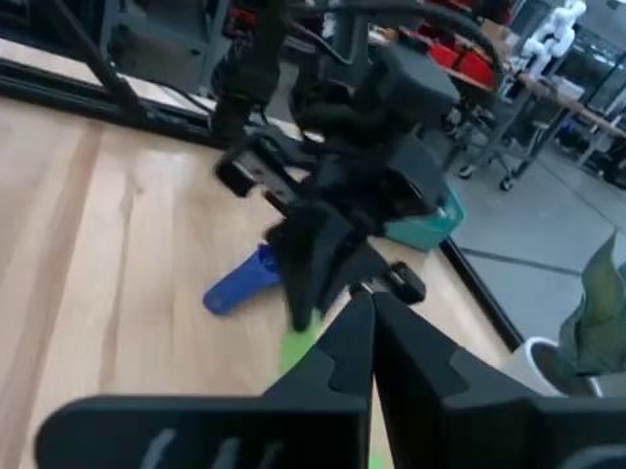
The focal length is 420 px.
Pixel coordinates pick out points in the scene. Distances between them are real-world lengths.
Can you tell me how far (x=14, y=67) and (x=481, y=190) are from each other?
142.69 inches

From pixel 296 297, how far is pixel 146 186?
0.344 meters

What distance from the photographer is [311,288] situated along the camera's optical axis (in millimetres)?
255

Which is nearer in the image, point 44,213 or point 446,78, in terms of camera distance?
point 446,78

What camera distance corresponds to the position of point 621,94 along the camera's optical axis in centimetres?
427.8

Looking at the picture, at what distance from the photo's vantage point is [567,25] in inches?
122.98

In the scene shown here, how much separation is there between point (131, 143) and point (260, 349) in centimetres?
35.6

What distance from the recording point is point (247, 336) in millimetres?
408

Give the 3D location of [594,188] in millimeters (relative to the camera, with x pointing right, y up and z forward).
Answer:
(3262, 536, 4746)

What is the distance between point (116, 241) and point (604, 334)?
48.3 cm

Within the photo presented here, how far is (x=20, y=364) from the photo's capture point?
0.309 m

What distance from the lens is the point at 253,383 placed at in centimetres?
37.1

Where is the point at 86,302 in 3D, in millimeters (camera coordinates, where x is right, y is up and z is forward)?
(-195, -59, 368)

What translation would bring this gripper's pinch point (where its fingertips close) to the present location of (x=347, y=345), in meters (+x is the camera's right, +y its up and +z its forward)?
(-0.008, -0.001, -0.035)

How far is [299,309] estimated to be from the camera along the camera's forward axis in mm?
251

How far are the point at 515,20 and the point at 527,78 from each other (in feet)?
2.582

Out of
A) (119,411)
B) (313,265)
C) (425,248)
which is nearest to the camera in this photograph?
(119,411)

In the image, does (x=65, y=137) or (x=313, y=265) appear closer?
(x=313, y=265)

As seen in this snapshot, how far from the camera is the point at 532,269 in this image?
9.437ft

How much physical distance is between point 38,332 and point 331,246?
0.242 metres

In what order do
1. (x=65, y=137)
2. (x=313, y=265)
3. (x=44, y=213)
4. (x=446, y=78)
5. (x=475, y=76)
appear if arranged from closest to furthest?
(x=313, y=265)
(x=446, y=78)
(x=44, y=213)
(x=65, y=137)
(x=475, y=76)

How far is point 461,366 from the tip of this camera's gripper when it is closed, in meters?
0.044

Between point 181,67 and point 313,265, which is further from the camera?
point 181,67

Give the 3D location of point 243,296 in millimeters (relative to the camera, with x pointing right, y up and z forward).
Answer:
(-70, -62, 428)

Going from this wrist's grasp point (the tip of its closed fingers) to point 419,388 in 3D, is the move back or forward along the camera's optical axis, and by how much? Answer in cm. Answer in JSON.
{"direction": "back", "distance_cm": 4.5}

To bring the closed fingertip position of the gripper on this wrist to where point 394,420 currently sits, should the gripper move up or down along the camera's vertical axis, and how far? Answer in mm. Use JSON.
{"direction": "down", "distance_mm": 17}

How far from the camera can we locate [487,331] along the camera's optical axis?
57.3 cm
